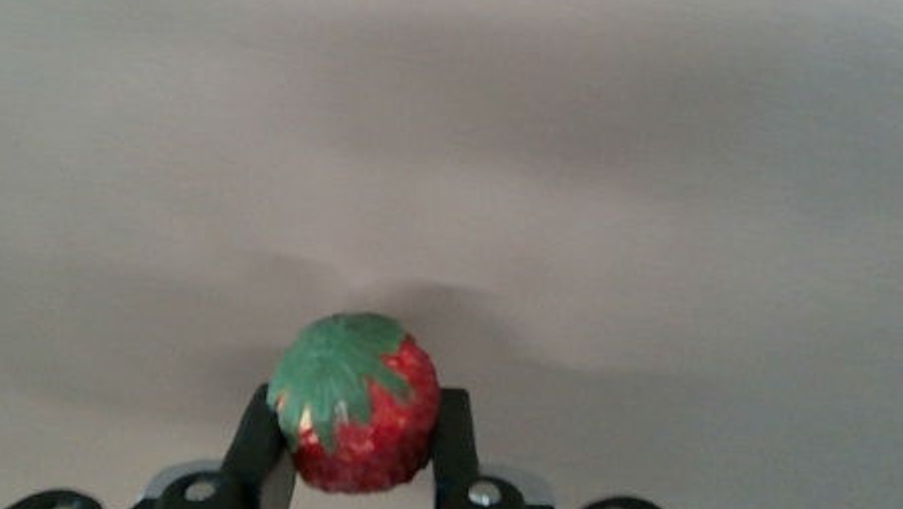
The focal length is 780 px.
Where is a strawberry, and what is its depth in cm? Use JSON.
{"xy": [355, 403], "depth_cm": 13.5}
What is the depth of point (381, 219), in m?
0.170
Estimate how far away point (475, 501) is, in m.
0.114
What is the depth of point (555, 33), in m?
0.157
